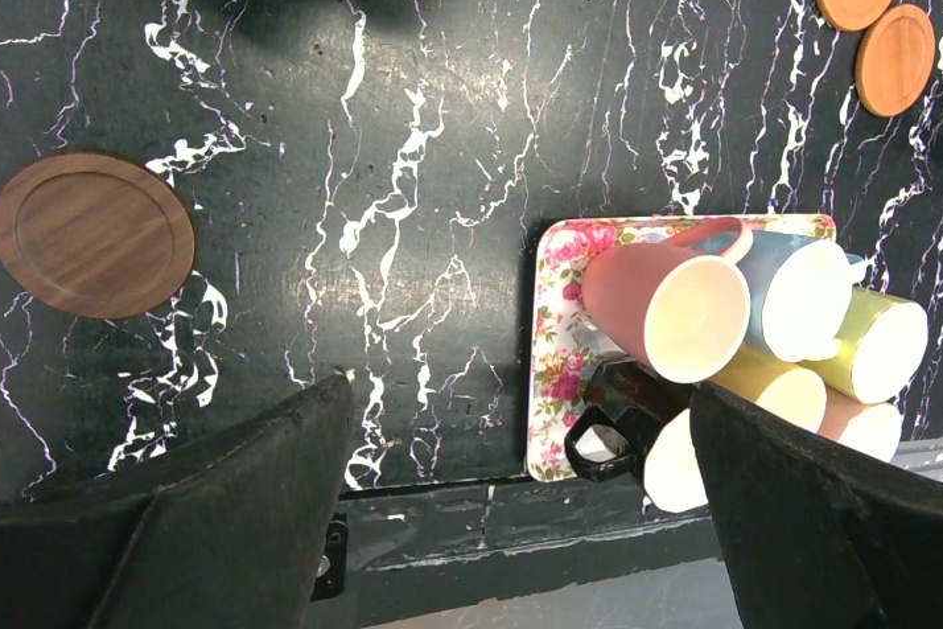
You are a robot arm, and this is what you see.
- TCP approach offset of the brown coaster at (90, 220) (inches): 5.8
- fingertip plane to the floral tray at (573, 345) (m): 0.189
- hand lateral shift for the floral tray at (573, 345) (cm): right by 3.7
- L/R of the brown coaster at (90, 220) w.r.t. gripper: left
